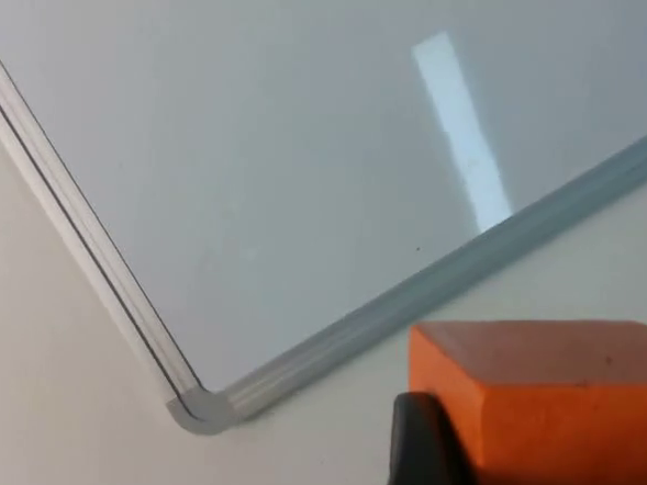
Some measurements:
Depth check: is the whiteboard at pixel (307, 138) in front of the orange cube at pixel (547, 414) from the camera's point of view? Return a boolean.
false

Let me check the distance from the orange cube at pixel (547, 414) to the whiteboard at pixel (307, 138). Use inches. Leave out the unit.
9.2

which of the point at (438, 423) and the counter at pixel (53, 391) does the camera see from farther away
counter at pixel (53, 391)

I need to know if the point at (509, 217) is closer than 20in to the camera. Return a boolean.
true

